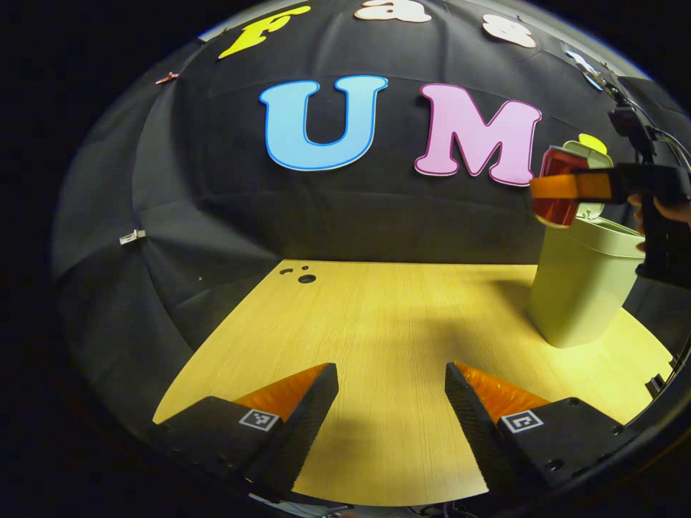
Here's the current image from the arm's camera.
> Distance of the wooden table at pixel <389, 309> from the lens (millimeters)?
515 millimeters
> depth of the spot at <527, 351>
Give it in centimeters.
31.4 centimeters
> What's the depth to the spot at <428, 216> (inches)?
23.8 inches
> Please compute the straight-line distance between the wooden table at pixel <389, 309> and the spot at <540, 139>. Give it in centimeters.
69.8 centimeters
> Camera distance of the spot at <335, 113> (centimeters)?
47.8 centimeters
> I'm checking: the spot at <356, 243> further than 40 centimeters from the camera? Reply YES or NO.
YES
